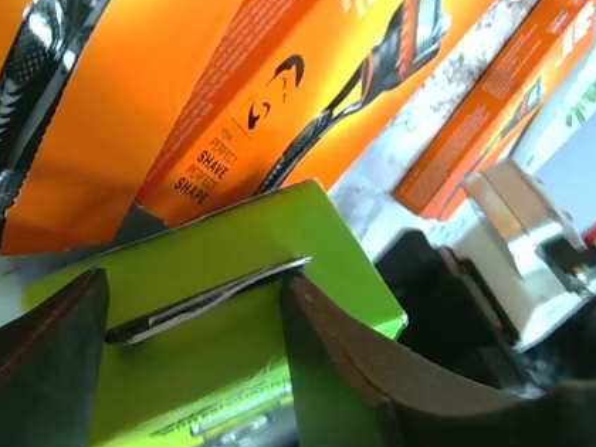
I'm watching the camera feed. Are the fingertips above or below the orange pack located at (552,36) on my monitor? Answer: The fingertips appear below the orange pack located at (552,36) in the frame.
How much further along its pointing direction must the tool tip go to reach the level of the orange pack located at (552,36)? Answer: 225 mm ahead.
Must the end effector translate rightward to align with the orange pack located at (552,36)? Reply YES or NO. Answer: YES
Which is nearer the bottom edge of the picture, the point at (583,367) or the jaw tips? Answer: The point at (583,367) is closer to the bottom edge than the jaw tips.
